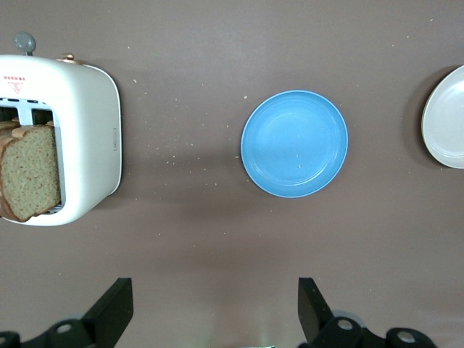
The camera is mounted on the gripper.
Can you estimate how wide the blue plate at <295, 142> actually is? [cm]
20
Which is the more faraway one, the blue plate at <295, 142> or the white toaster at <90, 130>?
blue plate
